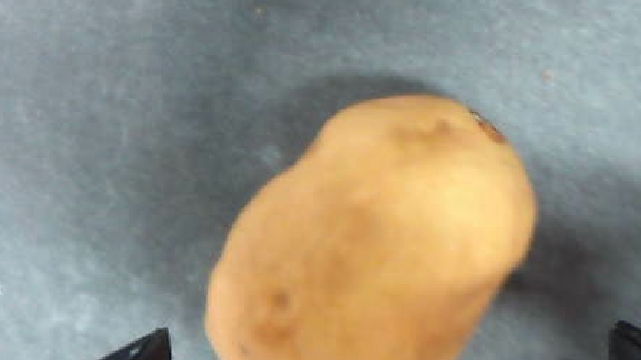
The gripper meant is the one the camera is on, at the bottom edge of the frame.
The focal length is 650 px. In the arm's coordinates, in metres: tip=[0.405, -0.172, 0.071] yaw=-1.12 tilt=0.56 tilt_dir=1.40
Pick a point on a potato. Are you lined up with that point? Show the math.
Potato: pixel (370, 266)
Spot straight below the gripper: (408, 339)
Offset right in the picture: about -0.006 m
Offset up in the picture: about 0.016 m
Picture right, in the arm's axes = (cos(yaw), sin(yaw)) = (cos(-1.12), sin(-1.12)) = (0.436, -0.900)
Picture up, in the arm's axes = (-sin(yaw), cos(yaw)) = (0.900, 0.436)
Move = offset right * picture right + offset up * picture up = -0.006 * (0.436, -0.900) + 0.016 * (0.900, 0.436) = (0.012, 0.012) m
Target = tip + move = (0.405, -0.172) + (0.012, 0.012) = (0.417, -0.160) m
Distance to move = sqrt(0.012^2 + 0.012^2) = 0.017 m
Lined up (within 0.02 m)? 0.017 < 0.02, so yes
